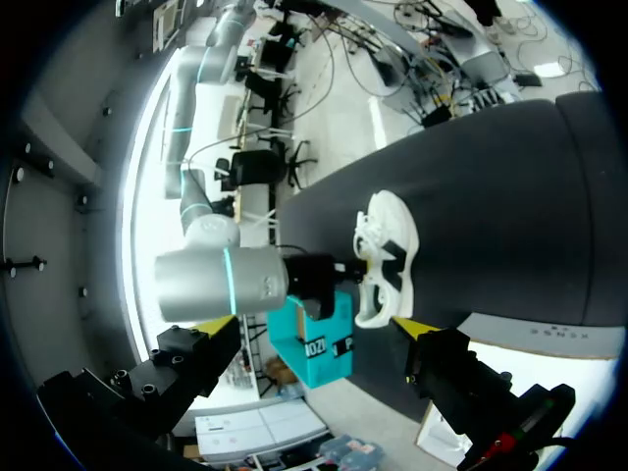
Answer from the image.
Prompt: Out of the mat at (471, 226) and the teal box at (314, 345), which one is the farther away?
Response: teal box

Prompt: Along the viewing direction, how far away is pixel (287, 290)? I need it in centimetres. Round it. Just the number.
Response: 29

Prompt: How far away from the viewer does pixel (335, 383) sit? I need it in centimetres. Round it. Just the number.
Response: 201

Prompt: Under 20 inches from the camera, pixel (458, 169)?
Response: yes

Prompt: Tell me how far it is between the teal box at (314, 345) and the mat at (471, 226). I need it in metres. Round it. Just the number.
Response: 0.48

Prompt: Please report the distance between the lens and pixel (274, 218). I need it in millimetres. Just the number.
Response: 3492

